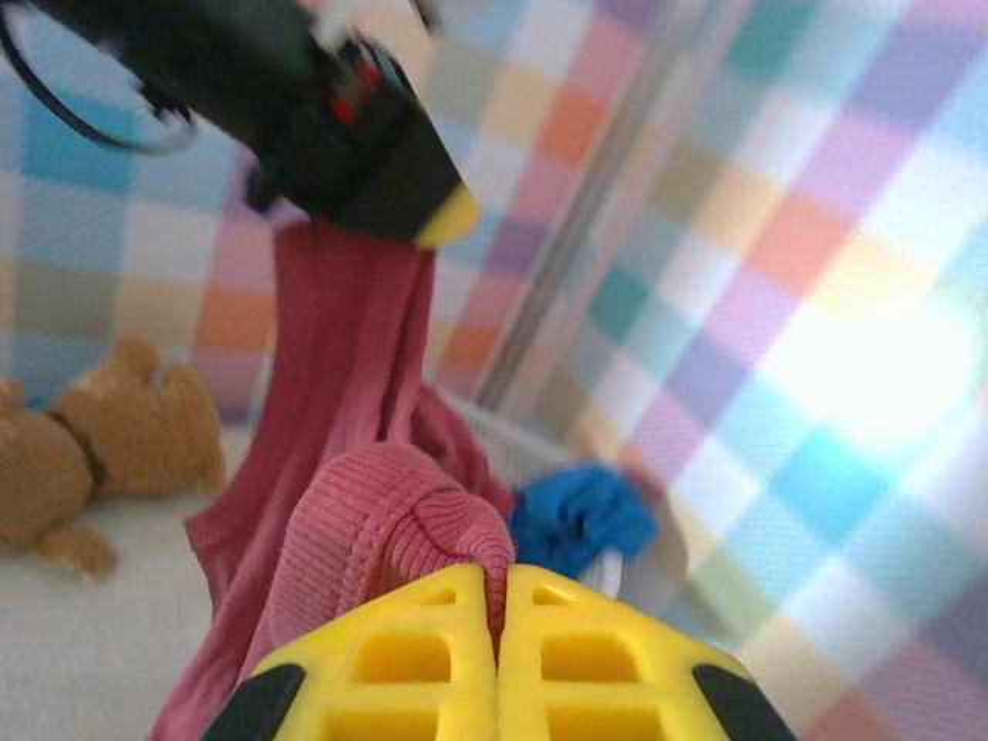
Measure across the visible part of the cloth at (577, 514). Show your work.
True span ≈ 10.8 cm
Edges: (561, 472), (594, 558)
Span in pixels = sqrt((594 - 561)^2 + (558 - 472)^2) = 92 px
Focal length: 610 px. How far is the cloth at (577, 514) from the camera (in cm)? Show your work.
Distance from the camera = focal length * true span / span in pixels = 610 * 10.8 / 92 = 71.6 cm
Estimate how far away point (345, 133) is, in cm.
21.0
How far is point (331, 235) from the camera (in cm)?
25.6
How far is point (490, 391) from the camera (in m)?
1.004
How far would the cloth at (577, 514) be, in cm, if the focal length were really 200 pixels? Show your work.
Distance from the camera = focal length * true span / span in pixels = 200 * 10.8 / 92 = 23.5 cm
